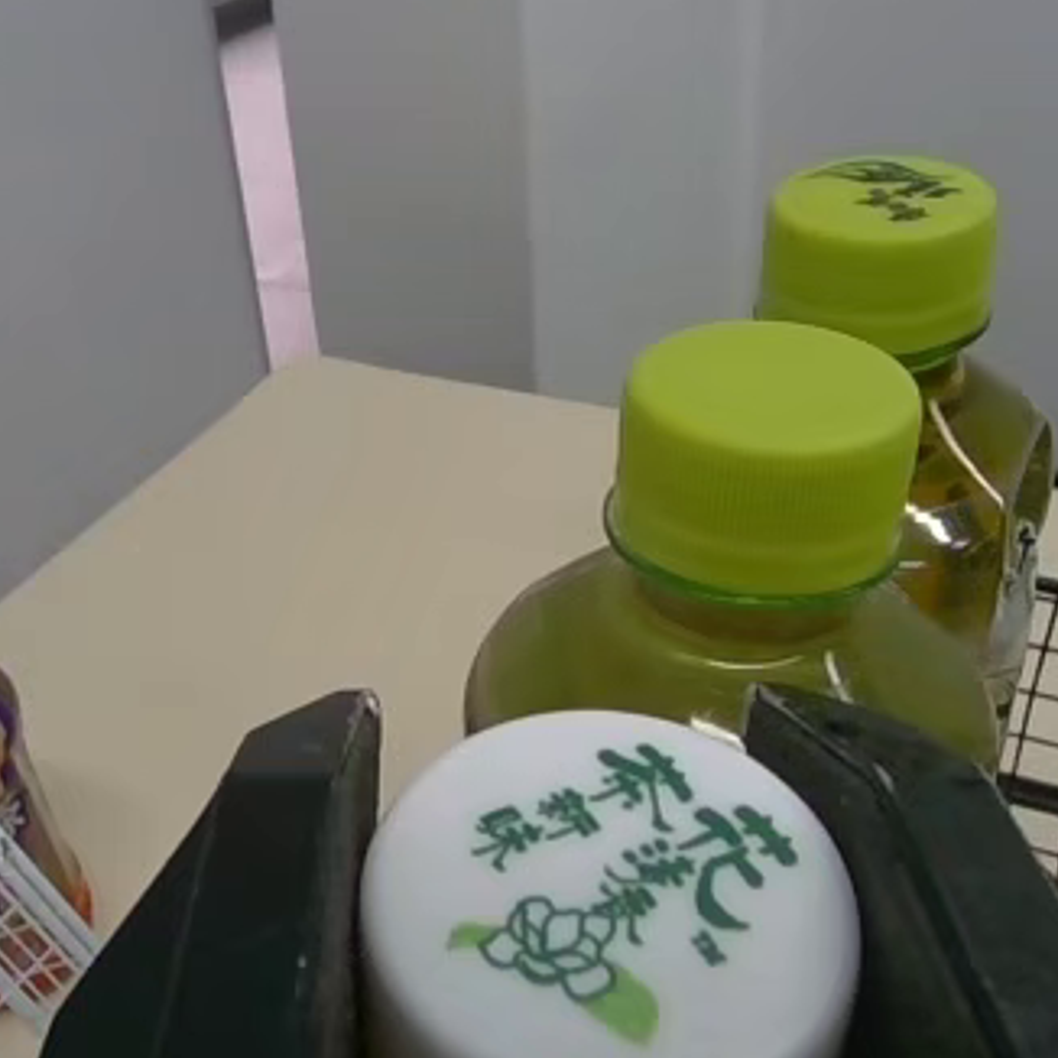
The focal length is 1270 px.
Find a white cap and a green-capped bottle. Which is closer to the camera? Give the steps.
White cap: pixel (615, 946), depth ≈ 7.3 cm
Green-capped bottle: pixel (764, 433), depth ≈ 11.4 cm
Depths: 7.3 < 11.4
Answer: white cap
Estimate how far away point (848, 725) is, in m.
0.09
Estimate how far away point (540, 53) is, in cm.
83.2
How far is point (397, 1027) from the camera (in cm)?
7.2
